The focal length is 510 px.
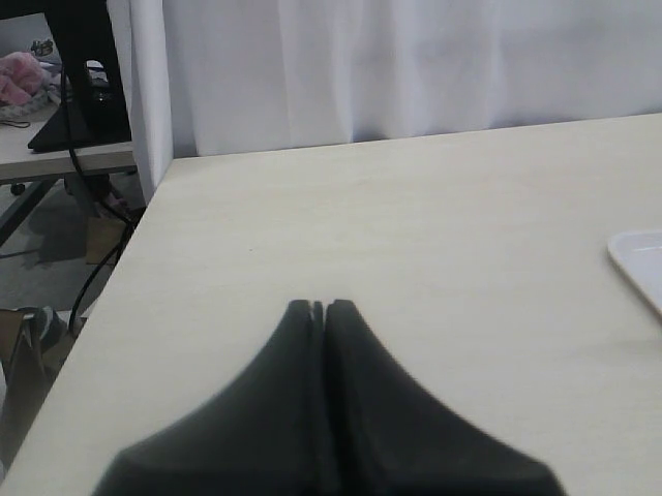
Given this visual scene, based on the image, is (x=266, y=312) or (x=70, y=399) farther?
(x=266, y=312)

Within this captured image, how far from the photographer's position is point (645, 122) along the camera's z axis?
0.653 m

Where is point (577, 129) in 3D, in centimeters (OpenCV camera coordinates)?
(31.7, -12.1, 65.5)

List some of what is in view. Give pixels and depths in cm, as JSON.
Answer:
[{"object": "tray", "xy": [638, 258], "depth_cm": 42.9}]

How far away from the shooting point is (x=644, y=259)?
1.399 ft

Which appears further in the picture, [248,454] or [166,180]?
[166,180]

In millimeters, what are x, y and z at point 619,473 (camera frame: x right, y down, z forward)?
(158, 136, 279)

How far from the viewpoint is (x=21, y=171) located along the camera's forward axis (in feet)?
2.407

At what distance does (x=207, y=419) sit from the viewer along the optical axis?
0.067 m

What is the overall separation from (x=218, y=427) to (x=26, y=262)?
6.393 ft

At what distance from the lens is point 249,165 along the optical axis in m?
0.653

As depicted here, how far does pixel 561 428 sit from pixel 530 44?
1.594 ft

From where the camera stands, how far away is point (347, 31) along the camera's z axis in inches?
23.60

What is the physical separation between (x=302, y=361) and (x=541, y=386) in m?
0.294

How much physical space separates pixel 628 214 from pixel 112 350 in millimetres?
470

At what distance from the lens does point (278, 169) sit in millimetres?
634

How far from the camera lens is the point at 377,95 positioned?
0.653m

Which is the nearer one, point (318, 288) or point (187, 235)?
point (318, 288)
